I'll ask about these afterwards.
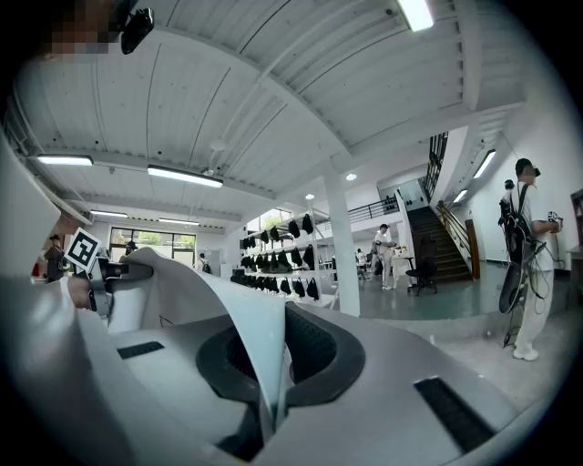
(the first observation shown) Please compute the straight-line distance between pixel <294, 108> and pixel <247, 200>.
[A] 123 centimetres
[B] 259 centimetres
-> [B]
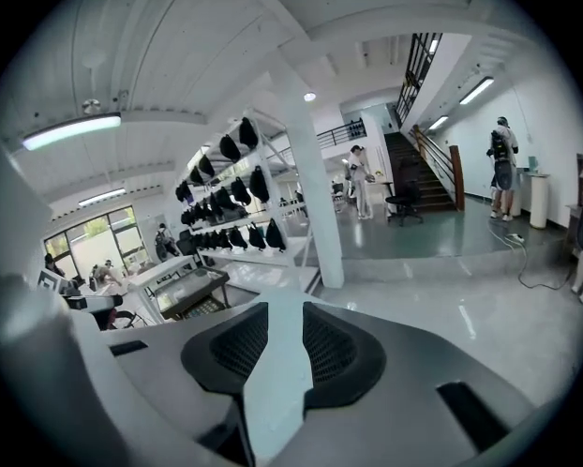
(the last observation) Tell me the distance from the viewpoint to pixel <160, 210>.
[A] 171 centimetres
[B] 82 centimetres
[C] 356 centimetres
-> [C]
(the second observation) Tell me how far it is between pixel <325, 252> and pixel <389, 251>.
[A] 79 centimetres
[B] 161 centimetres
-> [A]
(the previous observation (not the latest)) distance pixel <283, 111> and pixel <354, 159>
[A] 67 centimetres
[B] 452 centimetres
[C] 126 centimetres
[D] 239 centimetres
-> [C]
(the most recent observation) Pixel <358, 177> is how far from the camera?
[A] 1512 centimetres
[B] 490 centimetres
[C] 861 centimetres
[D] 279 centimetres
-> [D]
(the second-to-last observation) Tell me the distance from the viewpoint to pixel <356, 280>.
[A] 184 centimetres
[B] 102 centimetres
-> [A]
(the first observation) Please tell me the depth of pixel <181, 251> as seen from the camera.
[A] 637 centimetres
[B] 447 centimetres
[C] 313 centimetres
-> [B]
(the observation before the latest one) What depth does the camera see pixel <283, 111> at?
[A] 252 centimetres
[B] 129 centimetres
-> [B]
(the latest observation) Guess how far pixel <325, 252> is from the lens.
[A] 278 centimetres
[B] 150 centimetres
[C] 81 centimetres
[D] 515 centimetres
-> [B]
